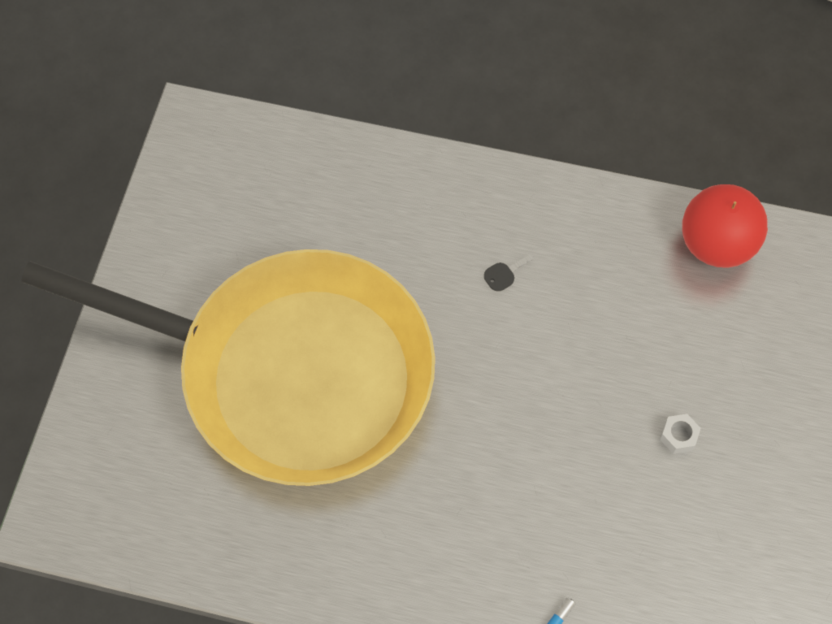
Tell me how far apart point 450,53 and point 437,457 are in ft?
3.618

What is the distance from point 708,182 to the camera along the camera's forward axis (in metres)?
2.090

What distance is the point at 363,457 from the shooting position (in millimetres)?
1237

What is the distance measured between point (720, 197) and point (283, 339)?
0.449m

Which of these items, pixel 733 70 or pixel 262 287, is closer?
pixel 262 287

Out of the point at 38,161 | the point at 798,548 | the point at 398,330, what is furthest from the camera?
the point at 38,161

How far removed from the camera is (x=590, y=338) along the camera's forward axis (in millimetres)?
1297

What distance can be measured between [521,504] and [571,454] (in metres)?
0.070

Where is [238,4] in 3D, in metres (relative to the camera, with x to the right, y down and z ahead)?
(-0.302, -0.524, 2.235)

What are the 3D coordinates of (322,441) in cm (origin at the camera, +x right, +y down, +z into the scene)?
(-8.9, 12.4, 125.2)

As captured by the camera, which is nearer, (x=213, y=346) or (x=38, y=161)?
(x=213, y=346)

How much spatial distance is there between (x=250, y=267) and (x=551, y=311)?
0.301 metres

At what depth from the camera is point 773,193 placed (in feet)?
6.827

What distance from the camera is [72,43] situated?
7.232ft

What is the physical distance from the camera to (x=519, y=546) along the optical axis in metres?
1.214

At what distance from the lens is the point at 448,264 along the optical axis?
1331mm

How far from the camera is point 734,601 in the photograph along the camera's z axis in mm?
1192
